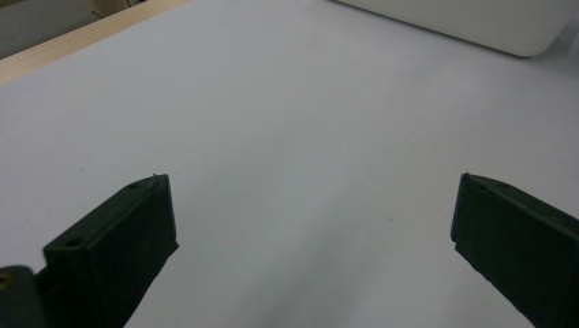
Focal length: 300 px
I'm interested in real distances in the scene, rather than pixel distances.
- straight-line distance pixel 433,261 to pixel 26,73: 436 millimeters
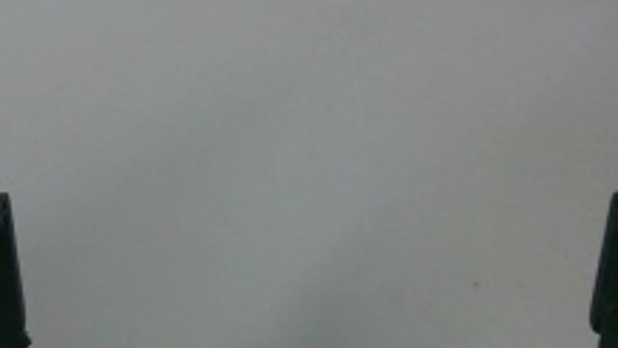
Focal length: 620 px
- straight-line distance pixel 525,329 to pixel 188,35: 168 millimeters
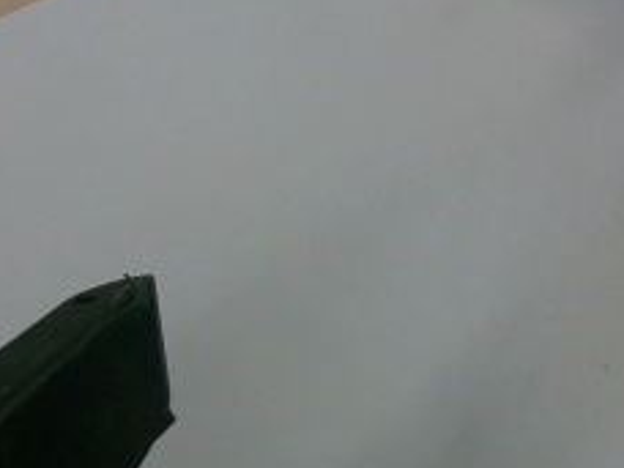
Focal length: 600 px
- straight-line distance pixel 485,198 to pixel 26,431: 198 millimeters
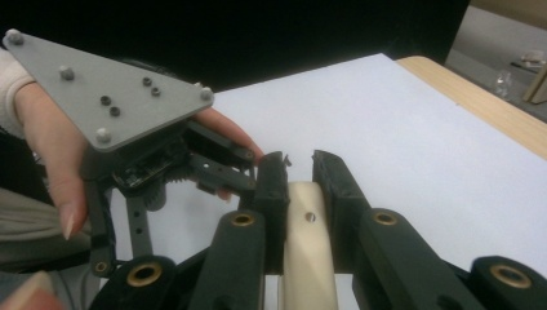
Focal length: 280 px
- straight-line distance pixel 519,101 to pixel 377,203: 1672 millimeters
